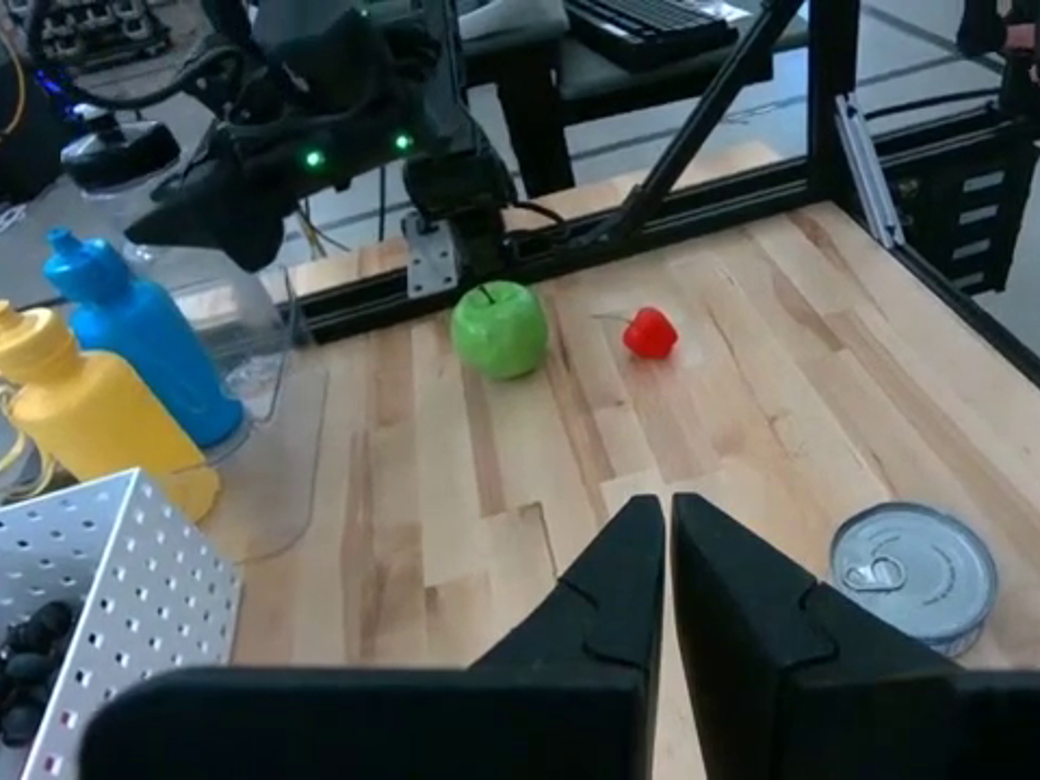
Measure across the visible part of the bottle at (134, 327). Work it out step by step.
Physical size ~ 18.4 cm
Edges: (52, 257), (242, 419)
Apparent size = sqrt((242 - 52)**2 + (419 - 257)**2) = 250 px
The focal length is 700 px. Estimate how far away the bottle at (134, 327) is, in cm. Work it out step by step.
Depth = focal length * physical size / apparent size = 700 * 18.4 / 250 = 51.5 cm
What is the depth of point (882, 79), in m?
2.975
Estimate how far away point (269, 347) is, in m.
0.700
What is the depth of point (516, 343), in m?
0.570
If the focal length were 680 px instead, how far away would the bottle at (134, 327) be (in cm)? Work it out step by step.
Depth = focal length * physical size / apparent size = 680 * 18.4 / 250 = 50.0 cm
